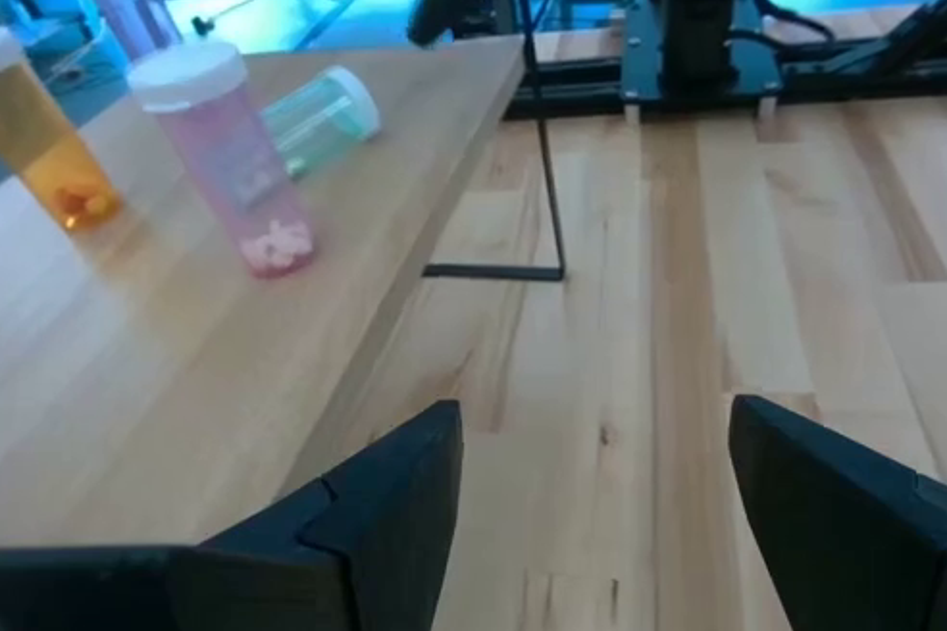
Q: For a 1 centimeter opening, is the pink bottle seen at [187, 81] narrow enough? (Y/N)
A: N
Q: what is distance of the pink bottle seen at [187, 81] to the camera
Measure in cm. A rough figure will do. Leave out the unit.
A: 15
